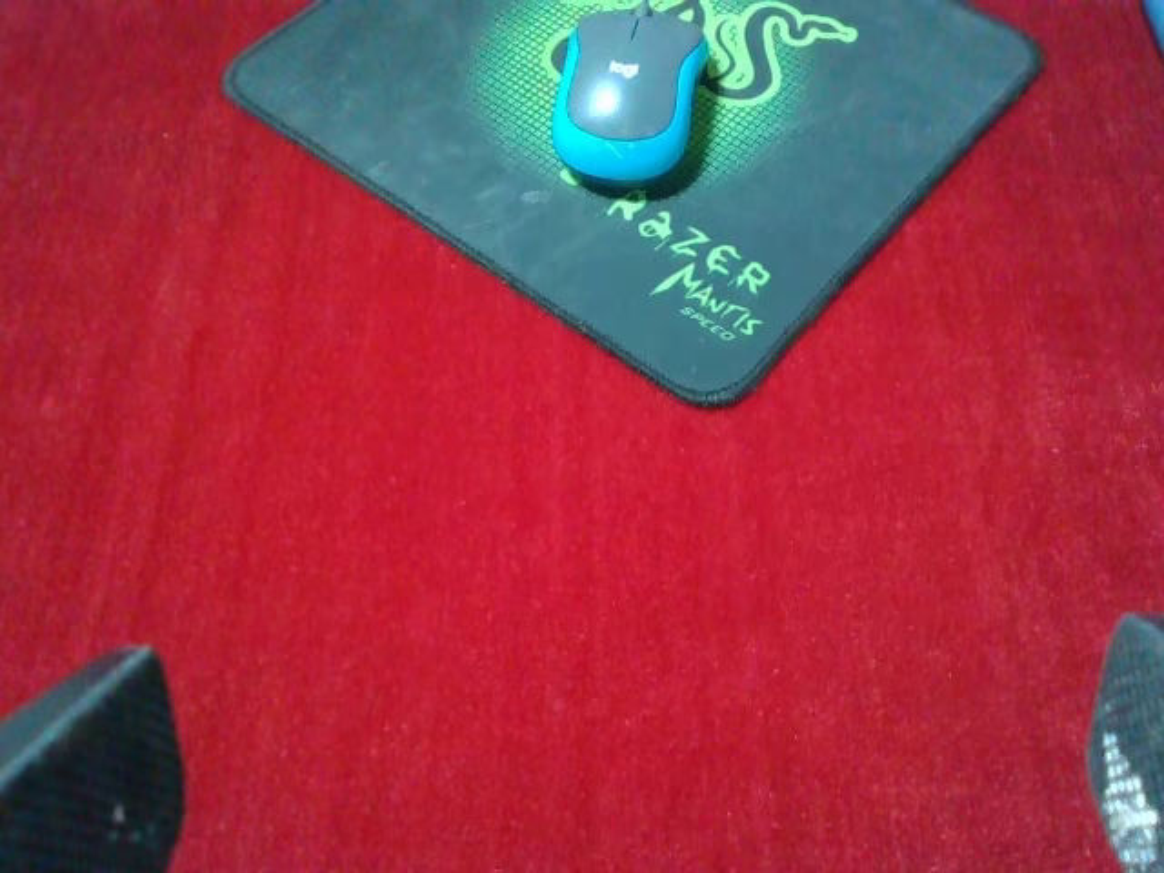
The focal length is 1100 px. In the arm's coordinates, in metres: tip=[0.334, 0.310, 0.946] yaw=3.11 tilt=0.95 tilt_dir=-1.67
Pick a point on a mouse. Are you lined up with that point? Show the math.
Mouse: at (637, 62)
Spot straight below the gripper: below the image
Error right in the image ≈ 0.031 m
Error up in the image ≈ 0.309 m
Image right, in the arm's axes = (cos(yaw), sin(yaw)) = (cos(3.11), sin(3.11)) = (-1.000, 0.032)
Image up, in the arm's axes = (-sin(yaw), cos(yaw)) = (-0.032, -1.000)
Move = error right × image right + error up × image up = 0.031 × (-1.000, 0.032) + 0.309 × (-0.032, -1.000) = (-0.041, -0.308) m
Goal = tip + move = (0.334, 0.310) + (-0.041, -0.308) = (0.293, 0.002) m
Distance to move = √((-0.041)² + (-0.308)²) = 0.311 m
Lined up (within 0.02 m)? 0.311 ≥ 0.02, so no
